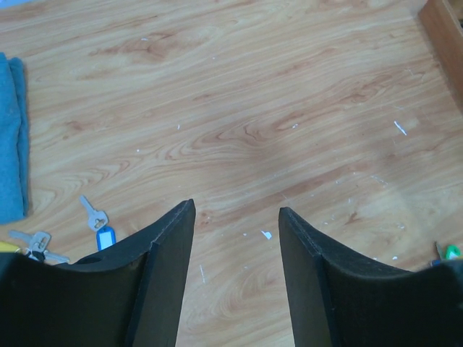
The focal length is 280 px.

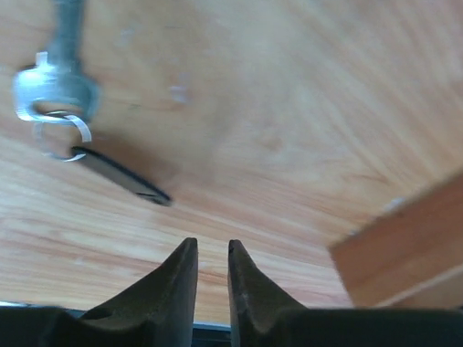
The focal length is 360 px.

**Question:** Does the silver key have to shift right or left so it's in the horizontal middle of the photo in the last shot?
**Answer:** Right.

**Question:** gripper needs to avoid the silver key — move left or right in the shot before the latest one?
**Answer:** Right.

